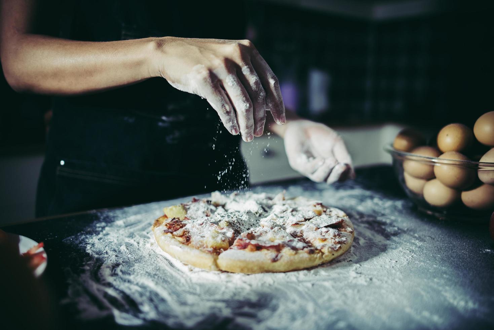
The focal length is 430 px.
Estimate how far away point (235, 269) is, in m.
0.444
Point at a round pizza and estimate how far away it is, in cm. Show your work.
Pixel: (253, 233)
Opposite edges: (153, 231), (353, 233)
Size in the image = √((353 − 153)² + (233 − 231)²) = 200 px
Actual size ≈ 23.2 cm
Depth = focal length × actual size / size in the image = 430 × 23.2 / 200 = 49.9 cm
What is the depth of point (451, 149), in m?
0.582
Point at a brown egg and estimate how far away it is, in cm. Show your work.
Pixel: (454, 171)
Opposite edges: (439, 157), (470, 184)
Size in the image = √((470 − 439)² + (184 − 157)²) = 41 px
Actual size ≈ 5.3 cm
Depth = focal length × actual size / size in the image = 430 × 5.3 / 41 = 55.6 cm
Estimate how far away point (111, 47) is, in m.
0.534
